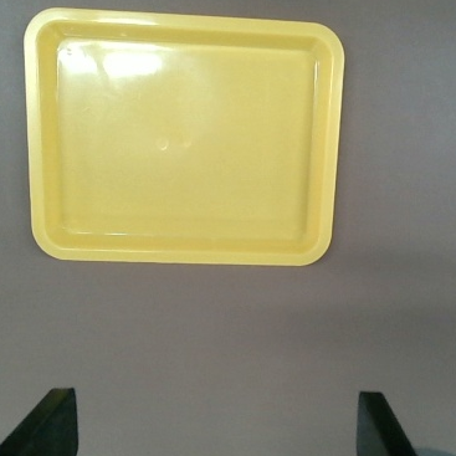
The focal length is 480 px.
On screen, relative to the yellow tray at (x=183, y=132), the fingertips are lower.
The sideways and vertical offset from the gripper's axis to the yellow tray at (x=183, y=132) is 6.5 cm left and 12.1 cm up.
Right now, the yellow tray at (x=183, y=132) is 41.8 cm from the gripper tips.
